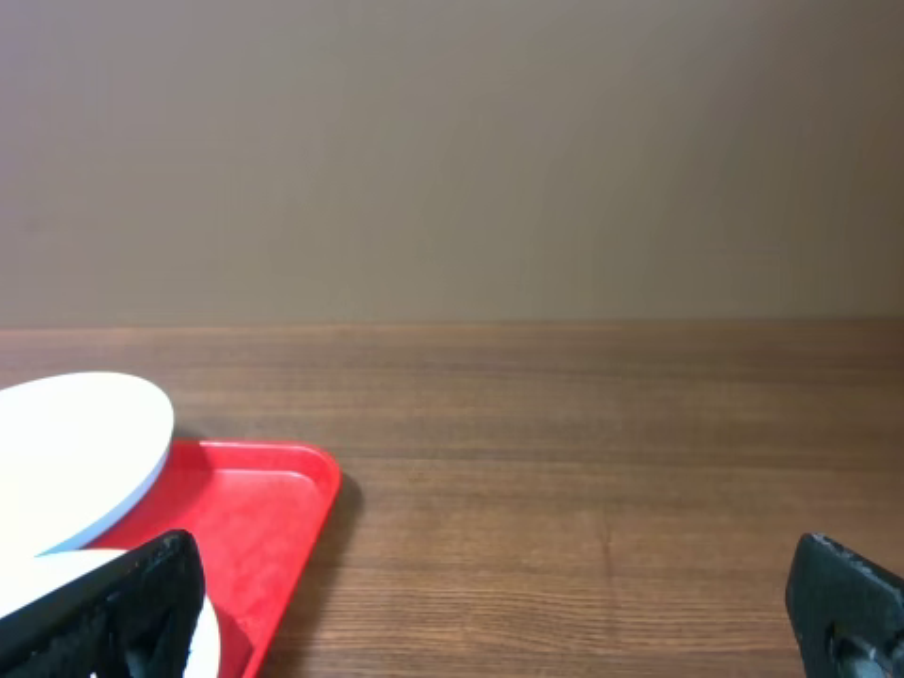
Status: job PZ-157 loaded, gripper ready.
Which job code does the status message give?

PZ-157

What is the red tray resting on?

A wooden surface

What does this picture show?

A robot gripper's dark fingers reach over a brown wooden surface, with a red tray and white rounded objects at the left and a plain wall behind.

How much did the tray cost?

The photo doesn't show its price, so I can't tell.

Tell me how far the end effector's fingertips are from the back plate located at <12, 469>. Reply in plain English.

Straight-line range from the fingertips to the back plate located at <12, 469>: 0.444 meters.

